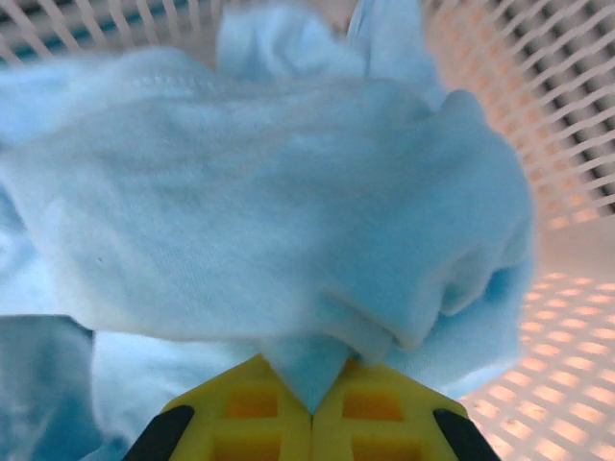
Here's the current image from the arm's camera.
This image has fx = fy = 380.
At what distance from the camera does the sky-blue t-shirt seen at (x=269, y=192) appear?
80 millimetres
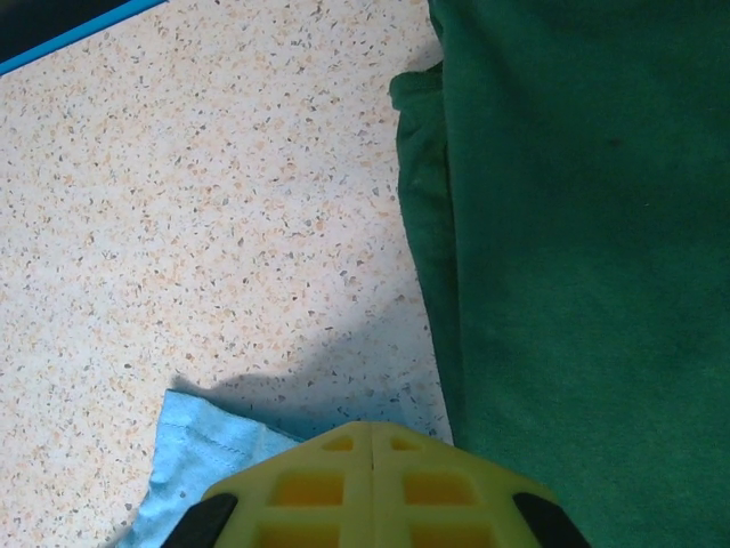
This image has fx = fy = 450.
At what distance from the camera does the dark green t-shirt seen at (x=570, y=285) appear?
133 millimetres
